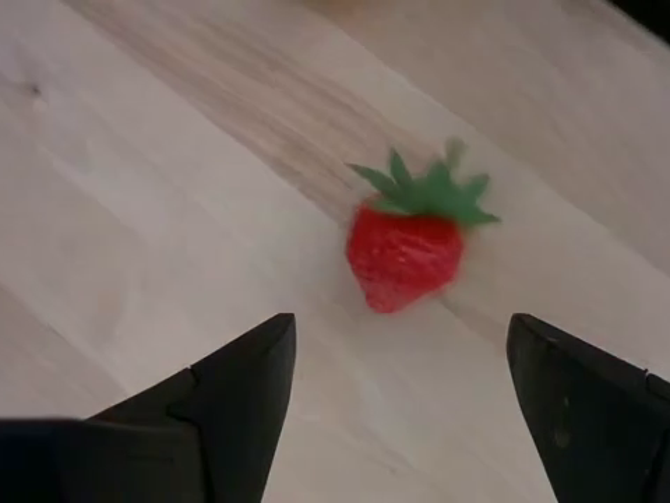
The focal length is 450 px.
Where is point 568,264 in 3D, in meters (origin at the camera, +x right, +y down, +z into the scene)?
(0.065, 0.004, 0.122)

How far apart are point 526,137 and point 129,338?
5.54 inches

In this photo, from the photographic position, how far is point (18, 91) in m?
0.159

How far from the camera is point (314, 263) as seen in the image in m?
0.139

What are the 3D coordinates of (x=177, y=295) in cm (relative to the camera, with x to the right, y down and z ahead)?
(-5.1, 1.4, 15.1)

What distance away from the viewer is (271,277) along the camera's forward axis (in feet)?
0.468

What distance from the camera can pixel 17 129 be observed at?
16.0 centimetres

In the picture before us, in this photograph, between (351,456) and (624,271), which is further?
(351,456)

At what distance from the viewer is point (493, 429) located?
13.0 cm

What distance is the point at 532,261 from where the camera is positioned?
0.407 feet

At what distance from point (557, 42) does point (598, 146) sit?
0.099 ft

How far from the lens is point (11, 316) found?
0.546ft

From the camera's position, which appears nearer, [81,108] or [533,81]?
[533,81]

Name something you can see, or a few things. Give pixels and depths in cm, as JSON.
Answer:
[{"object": "red toy strawberry", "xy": [401, 254], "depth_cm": 10.6}]

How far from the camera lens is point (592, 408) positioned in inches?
2.77

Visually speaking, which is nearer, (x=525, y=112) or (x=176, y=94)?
(x=525, y=112)

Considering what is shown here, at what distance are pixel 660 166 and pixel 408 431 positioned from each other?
103 mm

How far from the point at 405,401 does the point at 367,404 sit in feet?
0.038
